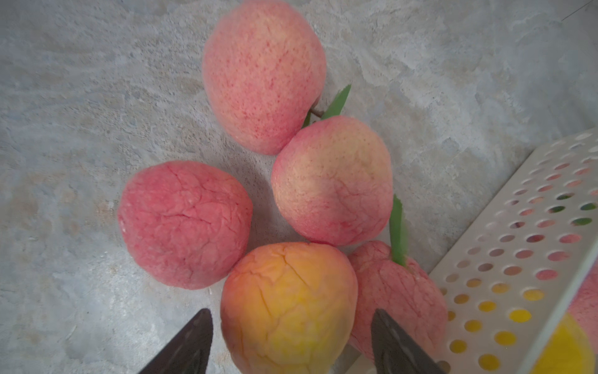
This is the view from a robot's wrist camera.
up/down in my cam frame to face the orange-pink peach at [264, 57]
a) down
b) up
b)
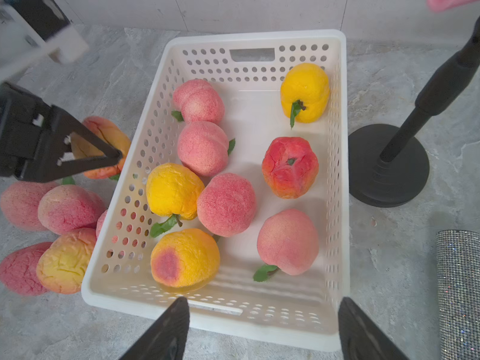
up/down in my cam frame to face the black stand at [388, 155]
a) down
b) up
b)
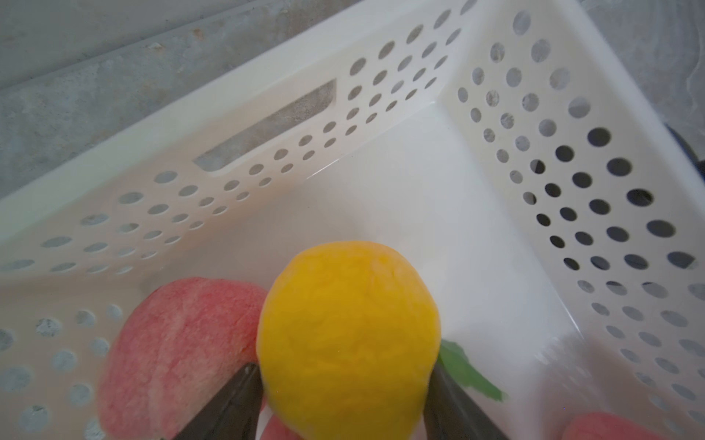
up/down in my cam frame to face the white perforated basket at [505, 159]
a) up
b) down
a)
